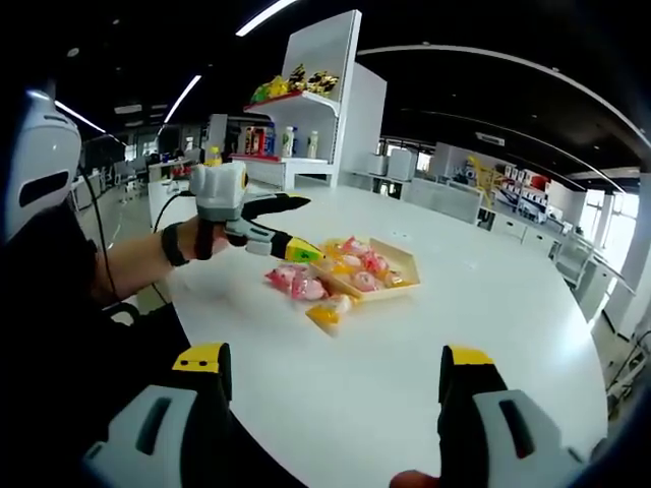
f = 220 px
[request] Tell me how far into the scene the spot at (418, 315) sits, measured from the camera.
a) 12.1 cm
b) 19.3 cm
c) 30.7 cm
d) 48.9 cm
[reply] c)
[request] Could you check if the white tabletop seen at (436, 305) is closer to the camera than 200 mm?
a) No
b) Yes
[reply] a)
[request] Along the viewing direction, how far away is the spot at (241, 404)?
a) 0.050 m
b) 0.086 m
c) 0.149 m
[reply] c)
